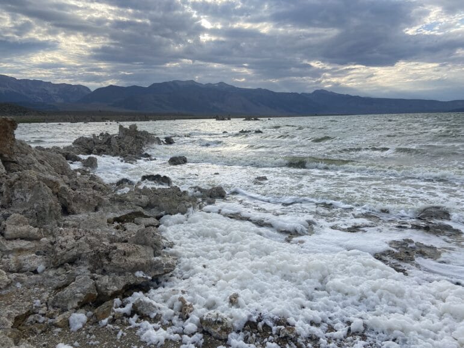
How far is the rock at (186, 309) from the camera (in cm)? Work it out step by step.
Edges: (182, 296), (184, 320)
Actual size: about 34.4 cm
Size in the image = sqrt((184 - 182)^2 + (320 - 296)^2) = 24 px
Focal length: about 310 px
Distance from the camera = focal length * actual size / size in the image = 310 * 34.4 / 24 = 444.3 cm
